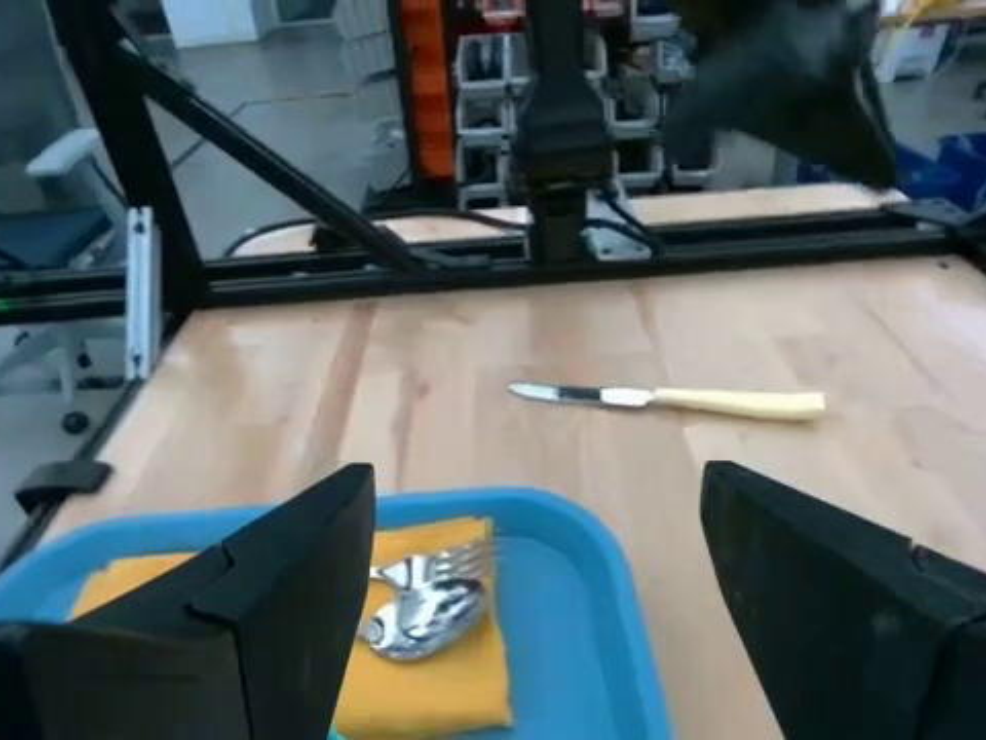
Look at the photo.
- If you removed whichever of the fork at x=461, y=562 or the knife at x=781, y=408 is further left in the image, which would remain?
- The knife
- If the picture were gradually cropped from its left side, which of the knife at x=781, y=408 or the fork at x=461, y=562 would survive longer?
- The knife
